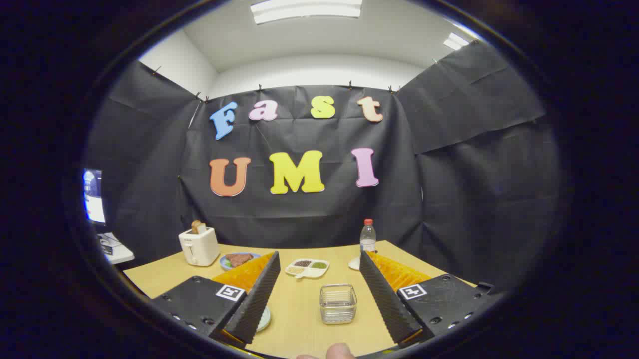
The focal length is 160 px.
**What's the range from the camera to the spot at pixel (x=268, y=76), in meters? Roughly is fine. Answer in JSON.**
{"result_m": 1.13}

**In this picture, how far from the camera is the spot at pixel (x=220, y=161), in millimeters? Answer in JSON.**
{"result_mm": 946}

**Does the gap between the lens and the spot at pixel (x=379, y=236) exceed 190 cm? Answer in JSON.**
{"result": false}

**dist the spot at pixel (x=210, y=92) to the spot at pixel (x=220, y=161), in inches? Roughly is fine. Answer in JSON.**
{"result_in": 41}

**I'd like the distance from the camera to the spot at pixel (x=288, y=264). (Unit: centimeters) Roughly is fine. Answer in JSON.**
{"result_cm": 59}

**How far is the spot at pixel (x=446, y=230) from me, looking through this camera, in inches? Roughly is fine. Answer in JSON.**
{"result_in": 29}

